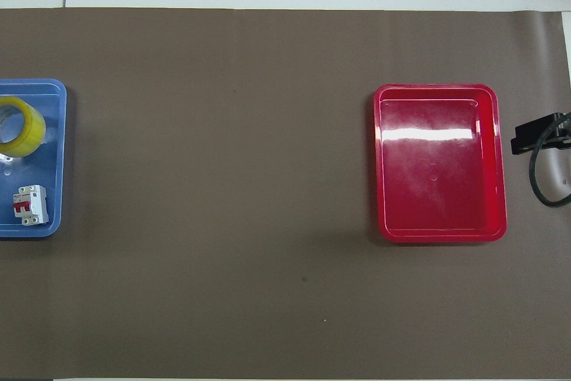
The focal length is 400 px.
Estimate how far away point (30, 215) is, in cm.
78.6
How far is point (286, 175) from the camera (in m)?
0.858
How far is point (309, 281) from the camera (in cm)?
83.7
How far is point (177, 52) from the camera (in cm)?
88.7
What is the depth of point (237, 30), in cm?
88.9
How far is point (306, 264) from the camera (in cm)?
83.8
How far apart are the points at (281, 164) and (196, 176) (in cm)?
18.6
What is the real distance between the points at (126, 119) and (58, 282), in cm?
36.9
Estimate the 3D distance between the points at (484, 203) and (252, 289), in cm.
52.3
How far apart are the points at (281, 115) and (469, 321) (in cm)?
57.8
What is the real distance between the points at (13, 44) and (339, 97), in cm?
73.4
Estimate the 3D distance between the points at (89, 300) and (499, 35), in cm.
106.1
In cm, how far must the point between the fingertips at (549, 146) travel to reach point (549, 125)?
11.4
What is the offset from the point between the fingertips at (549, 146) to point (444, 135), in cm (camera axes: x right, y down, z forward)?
4.8, -5.1, 34.2
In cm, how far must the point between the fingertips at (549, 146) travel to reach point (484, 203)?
35.9
